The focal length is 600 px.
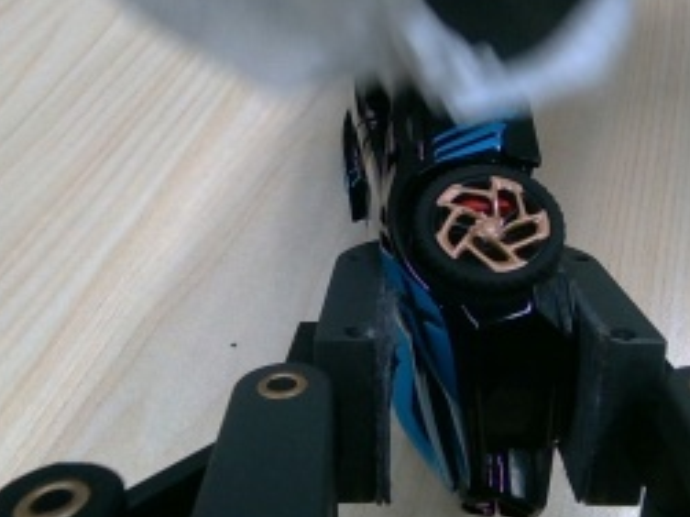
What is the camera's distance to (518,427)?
78mm

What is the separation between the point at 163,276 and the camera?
6.67 inches

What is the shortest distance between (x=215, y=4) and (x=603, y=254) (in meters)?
0.119

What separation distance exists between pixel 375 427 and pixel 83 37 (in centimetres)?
22.1

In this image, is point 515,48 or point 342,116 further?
point 342,116

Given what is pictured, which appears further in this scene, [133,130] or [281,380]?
[133,130]

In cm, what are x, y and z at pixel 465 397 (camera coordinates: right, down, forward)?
(1.6, 1.8, 7.7)

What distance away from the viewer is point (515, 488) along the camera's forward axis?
0.079 metres

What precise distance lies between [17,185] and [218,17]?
0.143 meters

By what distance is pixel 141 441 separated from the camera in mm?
144

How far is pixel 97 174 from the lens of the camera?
195 millimetres

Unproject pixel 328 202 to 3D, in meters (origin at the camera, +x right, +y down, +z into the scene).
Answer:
(-0.004, -0.017, 0.177)

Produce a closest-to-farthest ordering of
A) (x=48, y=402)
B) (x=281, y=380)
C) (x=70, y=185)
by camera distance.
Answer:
(x=281, y=380) < (x=48, y=402) < (x=70, y=185)

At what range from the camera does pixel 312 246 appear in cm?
16.9

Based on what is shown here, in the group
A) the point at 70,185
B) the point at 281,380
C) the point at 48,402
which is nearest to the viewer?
the point at 281,380

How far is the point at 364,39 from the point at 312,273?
88 millimetres

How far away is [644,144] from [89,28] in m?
0.210

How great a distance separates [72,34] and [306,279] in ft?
0.504

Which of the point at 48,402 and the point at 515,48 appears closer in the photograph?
the point at 515,48

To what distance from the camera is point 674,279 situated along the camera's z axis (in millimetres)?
148

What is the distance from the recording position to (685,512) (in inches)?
2.42

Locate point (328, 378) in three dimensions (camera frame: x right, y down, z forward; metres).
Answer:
(-0.002, 0.014, 0.072)

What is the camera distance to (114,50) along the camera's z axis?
0.231m
